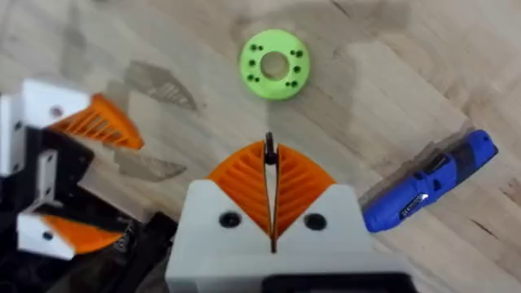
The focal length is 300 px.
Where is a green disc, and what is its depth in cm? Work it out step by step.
Position in the image: (272, 41)
Opposite edges: (239, 64), (309, 64)
Apparent size = 309 − 239 = 70 px
True size ≈ 8.9 cm
Depth = focal length × true size ÷ apparent size = 300 × 8.9 ÷ 70 = 38.1 cm
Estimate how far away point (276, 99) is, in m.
0.415
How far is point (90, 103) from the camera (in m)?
0.254
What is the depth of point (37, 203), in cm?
28.9
